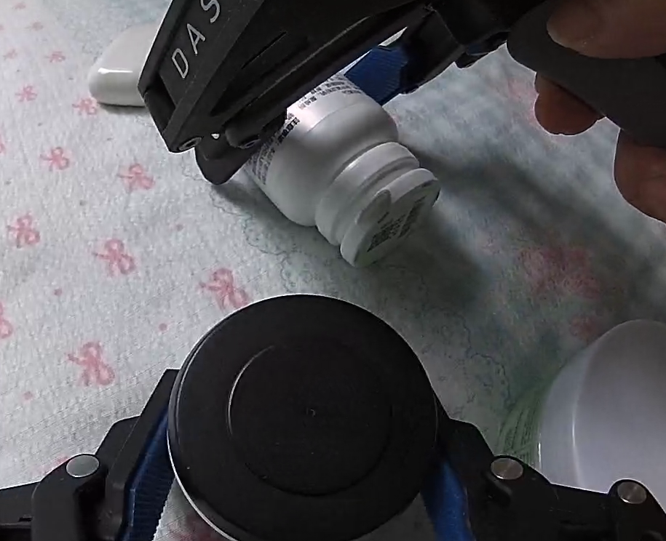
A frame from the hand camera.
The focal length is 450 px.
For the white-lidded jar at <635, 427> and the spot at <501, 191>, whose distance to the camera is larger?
the spot at <501, 191>

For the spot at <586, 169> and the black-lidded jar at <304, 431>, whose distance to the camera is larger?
the spot at <586, 169>

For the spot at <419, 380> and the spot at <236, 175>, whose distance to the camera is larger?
the spot at <236, 175>

